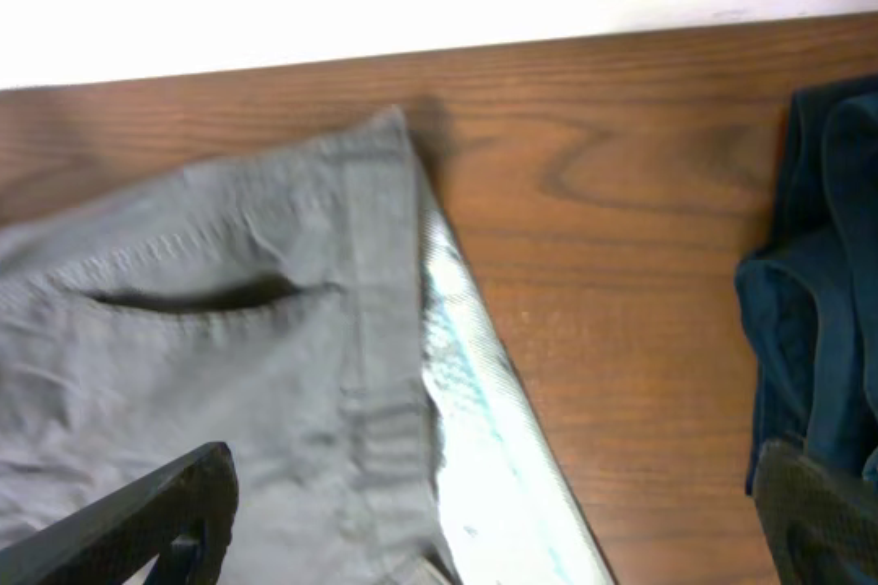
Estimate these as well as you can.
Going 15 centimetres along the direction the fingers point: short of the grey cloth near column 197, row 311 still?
Yes
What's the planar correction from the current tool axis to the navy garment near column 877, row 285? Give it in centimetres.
Shift 16.7 centimetres to the right and 2.1 centimetres down.
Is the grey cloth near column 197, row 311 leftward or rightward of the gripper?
Left, that's it.
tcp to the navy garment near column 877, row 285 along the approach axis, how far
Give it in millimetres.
I'd say 136 millimetres.
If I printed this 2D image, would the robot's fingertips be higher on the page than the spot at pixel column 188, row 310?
No.
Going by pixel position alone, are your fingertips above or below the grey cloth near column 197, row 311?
In the camera image, the fingertips are below the grey cloth near column 197, row 311.
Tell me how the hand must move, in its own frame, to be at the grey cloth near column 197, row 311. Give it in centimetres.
In the end effector's own frame, reaching the grey cloth near column 197, row 311 takes a move of 20.5 centimetres to the left, 9.4 centimetres down and 25.2 centimetres forward.
